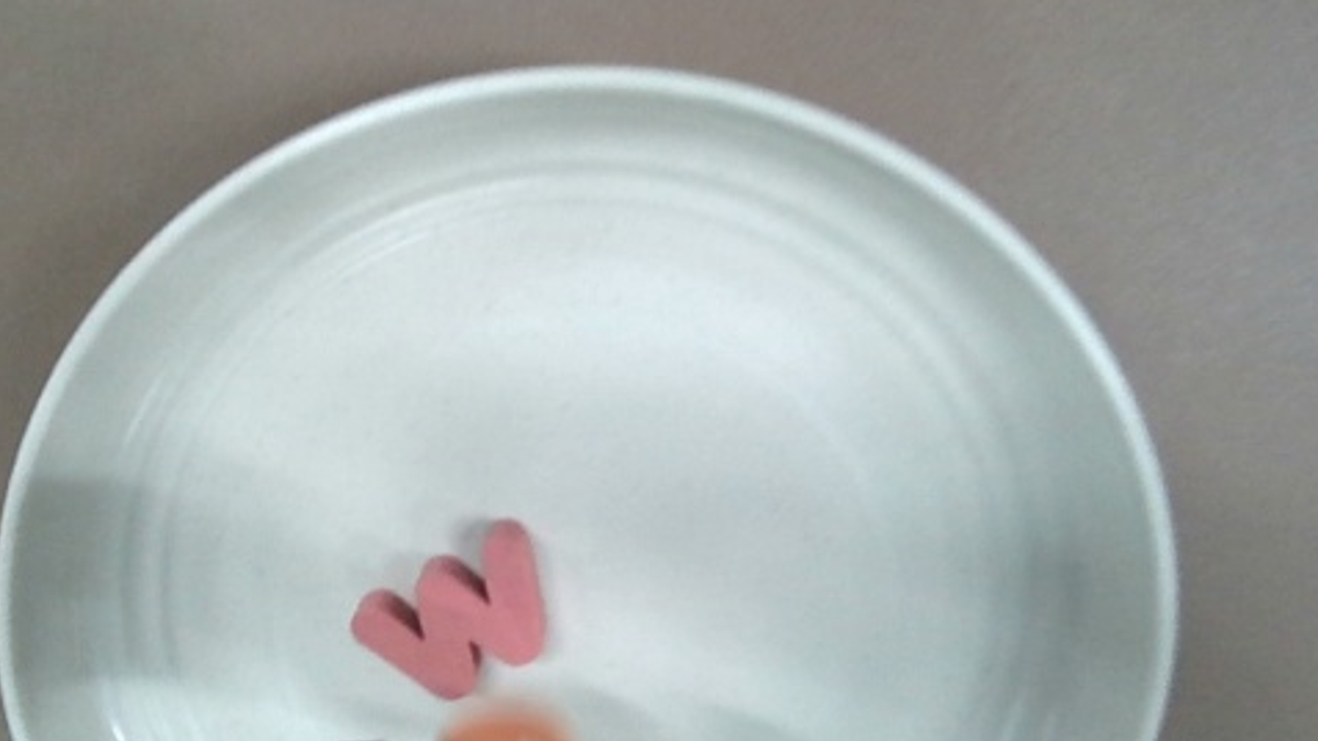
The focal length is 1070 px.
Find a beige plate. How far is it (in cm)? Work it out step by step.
Location: (780, 391)
Opposite edges: (7, 707), (1143, 421)
Apparent span = sqrt((1143 - 7)^2 + (707 - 421)^2) = 1171 px
Physical span: about 19.3 cm
Distance = focal length * physical span / apparent span = 1070 * 19.3 / 1171 = 17.6 cm
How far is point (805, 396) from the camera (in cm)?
18.8
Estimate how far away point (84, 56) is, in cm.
17.7
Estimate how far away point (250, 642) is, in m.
0.20
